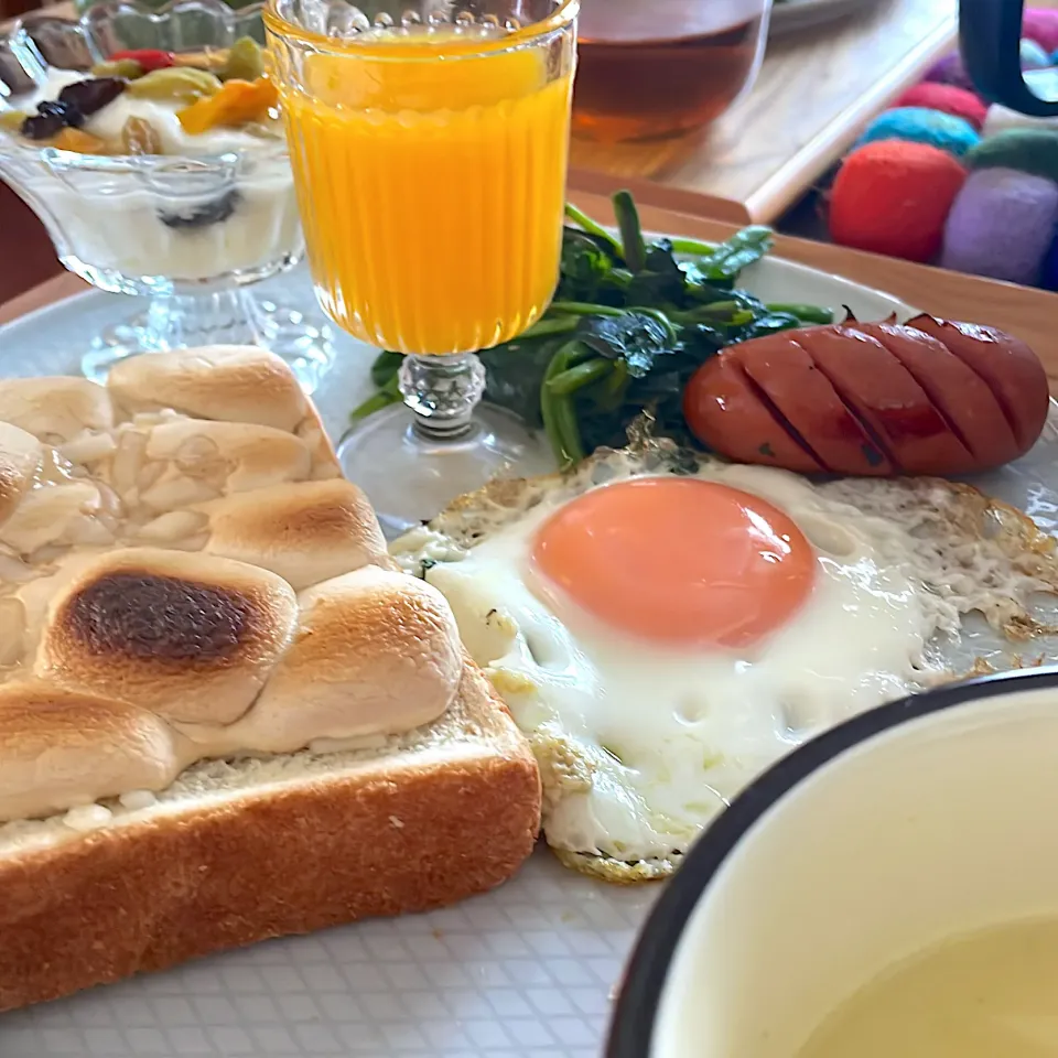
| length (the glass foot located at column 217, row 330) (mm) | 44 |
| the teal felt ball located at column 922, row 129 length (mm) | 24 |
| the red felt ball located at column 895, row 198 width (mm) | 26 |
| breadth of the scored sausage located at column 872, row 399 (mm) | 25 |
